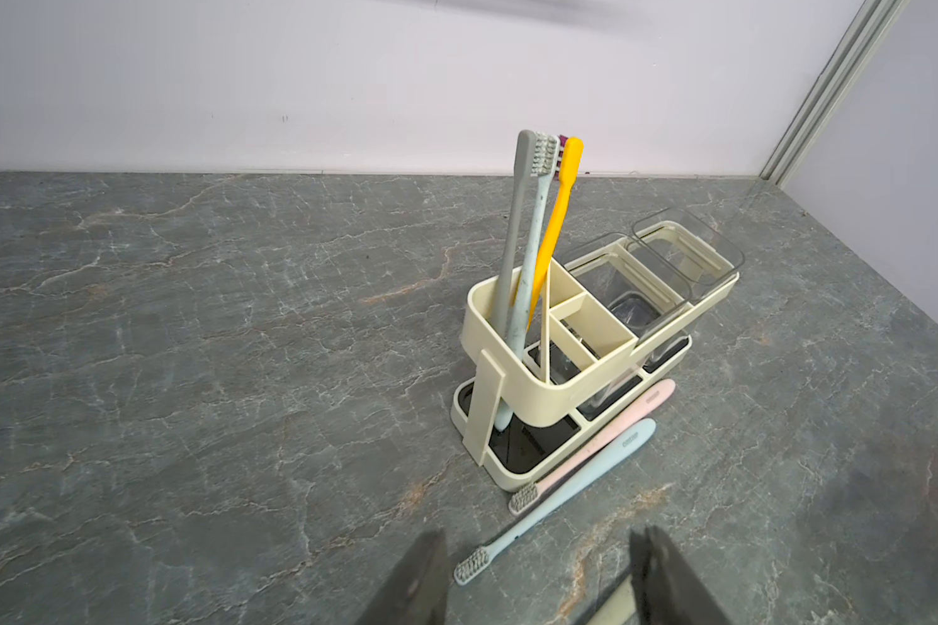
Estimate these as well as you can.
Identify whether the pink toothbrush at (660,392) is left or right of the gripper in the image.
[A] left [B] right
B
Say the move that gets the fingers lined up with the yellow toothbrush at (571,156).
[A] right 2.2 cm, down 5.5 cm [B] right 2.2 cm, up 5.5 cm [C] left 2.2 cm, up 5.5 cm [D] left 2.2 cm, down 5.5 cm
B
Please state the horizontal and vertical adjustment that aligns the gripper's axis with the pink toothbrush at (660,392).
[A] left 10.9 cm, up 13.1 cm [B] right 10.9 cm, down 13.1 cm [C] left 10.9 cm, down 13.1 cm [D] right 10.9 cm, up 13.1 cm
B
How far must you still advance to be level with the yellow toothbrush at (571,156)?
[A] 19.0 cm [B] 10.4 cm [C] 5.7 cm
A
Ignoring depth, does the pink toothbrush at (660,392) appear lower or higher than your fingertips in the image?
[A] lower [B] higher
B
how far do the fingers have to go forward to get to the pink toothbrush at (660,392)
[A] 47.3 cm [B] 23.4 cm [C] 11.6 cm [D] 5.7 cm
B
